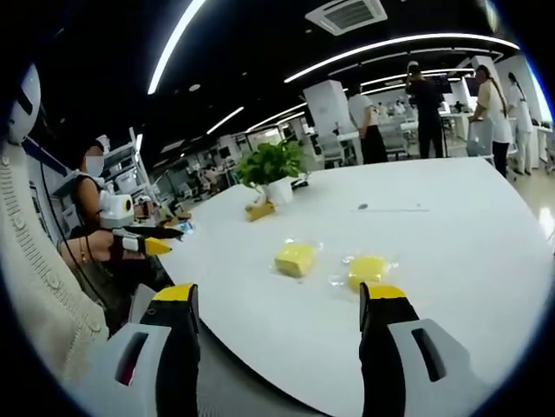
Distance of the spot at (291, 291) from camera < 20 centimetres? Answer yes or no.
No.
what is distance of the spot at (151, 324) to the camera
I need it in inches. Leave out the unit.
2
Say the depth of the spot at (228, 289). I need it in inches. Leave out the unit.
18
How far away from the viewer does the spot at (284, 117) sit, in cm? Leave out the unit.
543
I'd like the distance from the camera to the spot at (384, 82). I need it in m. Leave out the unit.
4.23
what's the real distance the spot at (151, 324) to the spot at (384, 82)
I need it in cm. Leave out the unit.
682
